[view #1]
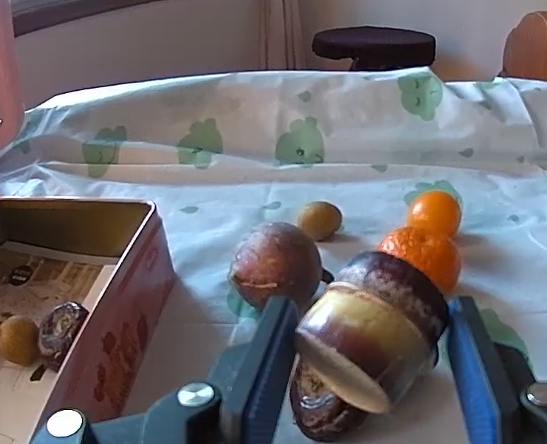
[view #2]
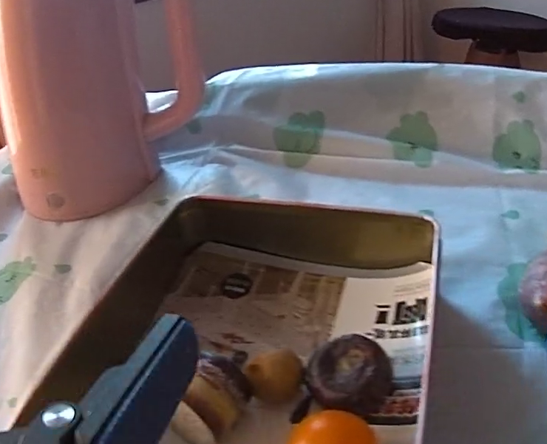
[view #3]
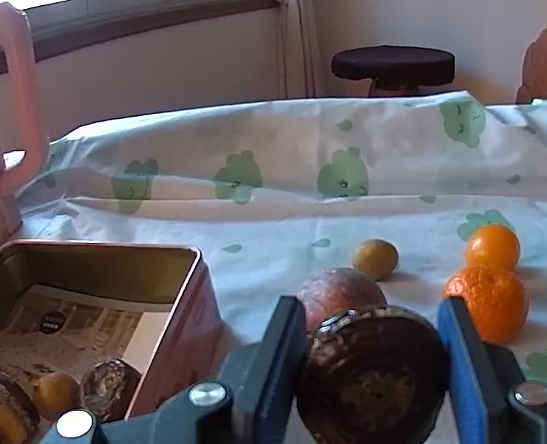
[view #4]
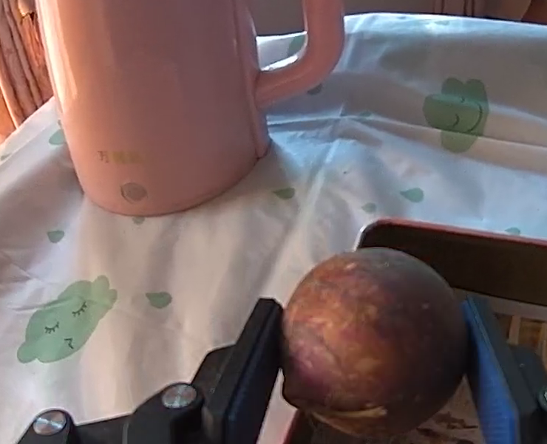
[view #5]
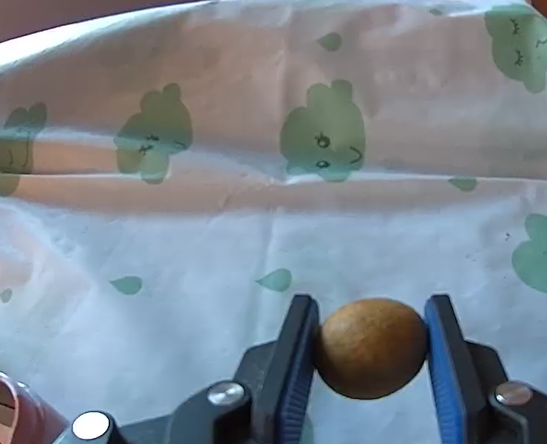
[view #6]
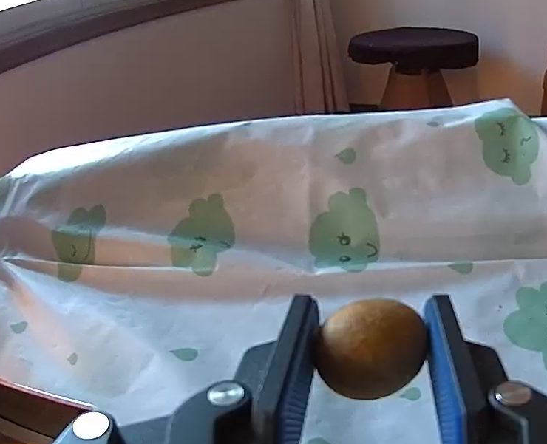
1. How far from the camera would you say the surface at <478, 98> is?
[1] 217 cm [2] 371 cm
[1]
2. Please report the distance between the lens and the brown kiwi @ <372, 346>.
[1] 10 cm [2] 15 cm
[1]
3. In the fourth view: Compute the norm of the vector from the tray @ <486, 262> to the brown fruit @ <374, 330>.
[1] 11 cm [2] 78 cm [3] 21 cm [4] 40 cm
[1]
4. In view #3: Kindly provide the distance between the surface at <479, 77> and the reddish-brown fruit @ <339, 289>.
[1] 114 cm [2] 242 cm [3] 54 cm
[2]
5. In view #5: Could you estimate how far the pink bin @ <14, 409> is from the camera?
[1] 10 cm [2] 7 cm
[1]
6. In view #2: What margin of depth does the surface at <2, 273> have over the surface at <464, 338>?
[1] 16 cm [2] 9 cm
[2]
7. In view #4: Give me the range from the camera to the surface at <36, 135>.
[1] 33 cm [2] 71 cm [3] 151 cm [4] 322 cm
[1]
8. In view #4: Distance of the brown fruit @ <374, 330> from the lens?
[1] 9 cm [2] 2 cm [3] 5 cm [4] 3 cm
[1]
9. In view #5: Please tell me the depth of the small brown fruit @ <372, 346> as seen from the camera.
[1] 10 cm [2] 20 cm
[1]
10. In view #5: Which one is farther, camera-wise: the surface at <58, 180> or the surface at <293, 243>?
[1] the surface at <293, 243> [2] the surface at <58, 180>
[2]
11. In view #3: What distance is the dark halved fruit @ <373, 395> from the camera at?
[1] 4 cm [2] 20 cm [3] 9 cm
[3]
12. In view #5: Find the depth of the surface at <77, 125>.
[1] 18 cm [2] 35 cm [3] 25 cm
[3]
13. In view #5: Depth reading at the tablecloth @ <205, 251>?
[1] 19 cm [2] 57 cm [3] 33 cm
[1]
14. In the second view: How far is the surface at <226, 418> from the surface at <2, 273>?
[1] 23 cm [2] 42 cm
[1]
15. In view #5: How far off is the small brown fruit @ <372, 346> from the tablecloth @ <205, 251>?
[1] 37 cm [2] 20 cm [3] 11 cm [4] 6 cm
[3]
